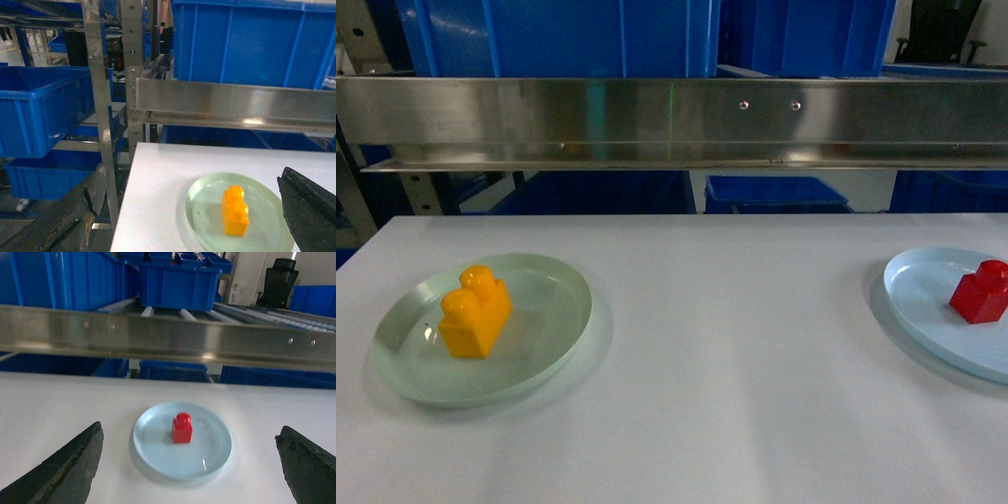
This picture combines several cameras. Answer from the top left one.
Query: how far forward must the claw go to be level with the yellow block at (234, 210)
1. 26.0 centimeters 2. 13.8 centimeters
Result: 2
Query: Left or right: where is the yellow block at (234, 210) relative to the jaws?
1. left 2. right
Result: 2
